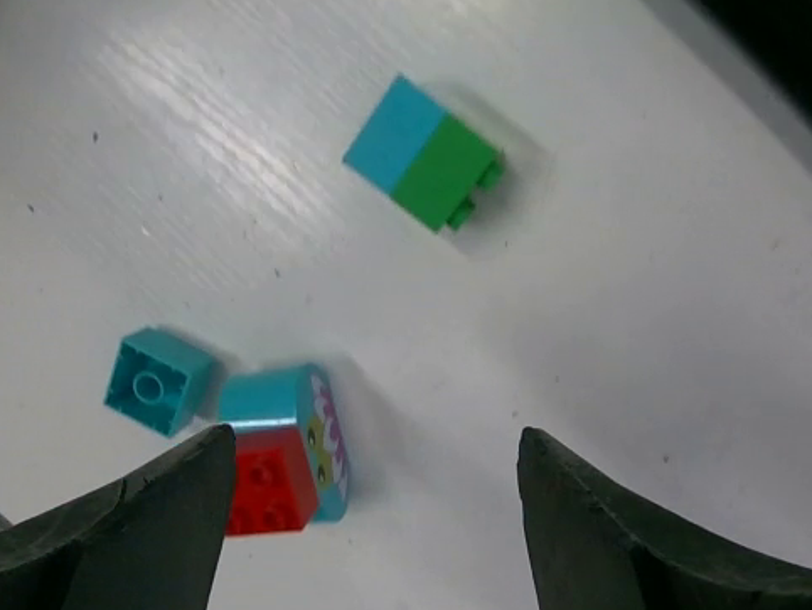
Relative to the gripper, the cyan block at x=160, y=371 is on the left.
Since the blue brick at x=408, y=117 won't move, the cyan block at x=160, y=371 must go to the right in the image to meet it.
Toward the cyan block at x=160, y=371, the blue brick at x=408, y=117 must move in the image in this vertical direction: down.
